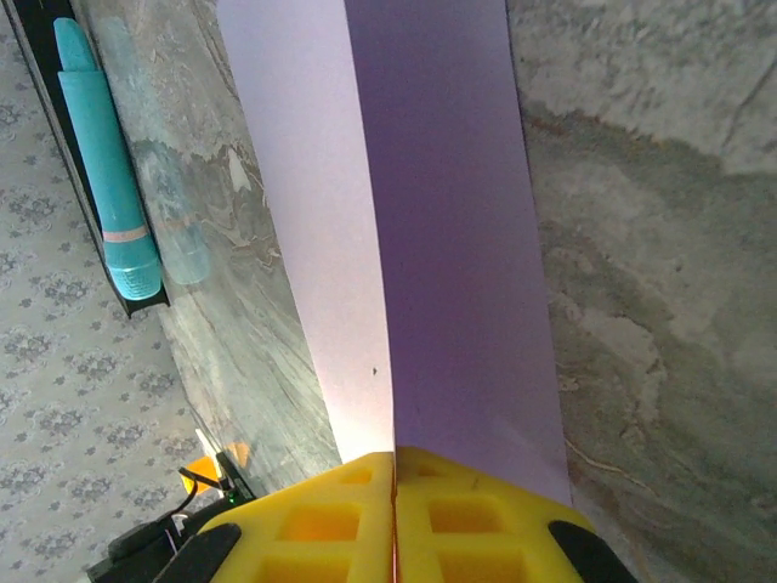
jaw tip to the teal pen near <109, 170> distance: 41.4 cm
